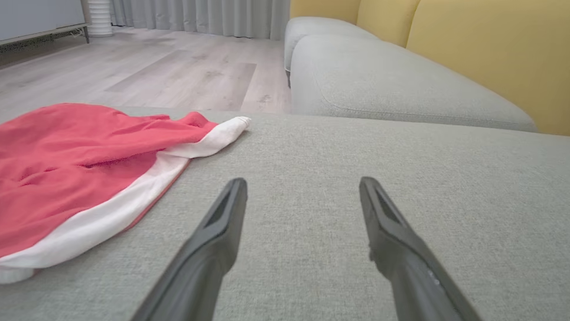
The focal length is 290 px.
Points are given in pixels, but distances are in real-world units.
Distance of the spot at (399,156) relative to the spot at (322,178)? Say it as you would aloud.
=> Eleven centimetres
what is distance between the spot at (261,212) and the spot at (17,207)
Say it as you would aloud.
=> Sixteen centimetres
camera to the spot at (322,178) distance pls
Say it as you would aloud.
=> Twenty-eight centimetres
